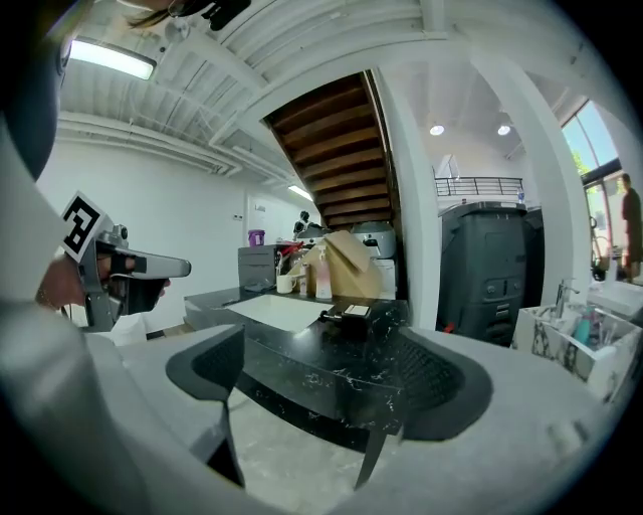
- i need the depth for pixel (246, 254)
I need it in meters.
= 1.30
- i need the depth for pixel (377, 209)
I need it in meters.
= 2.40
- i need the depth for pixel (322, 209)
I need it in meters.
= 2.70
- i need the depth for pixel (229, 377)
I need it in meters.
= 0.06
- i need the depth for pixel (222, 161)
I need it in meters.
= 1.97
